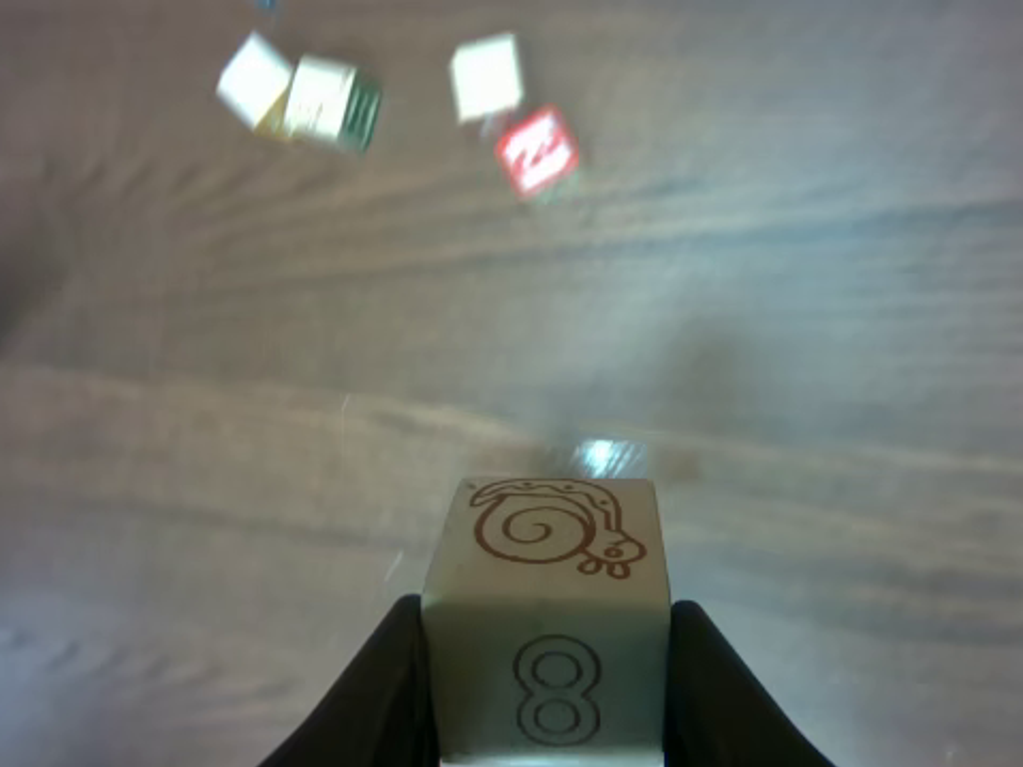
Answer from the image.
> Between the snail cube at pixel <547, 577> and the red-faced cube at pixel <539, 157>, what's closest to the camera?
The snail cube, by the look of it.
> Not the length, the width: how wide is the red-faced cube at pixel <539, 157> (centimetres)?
I'd estimate 3.3cm.
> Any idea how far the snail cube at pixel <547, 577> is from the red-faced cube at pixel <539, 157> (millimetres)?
Somewhere around 261mm.
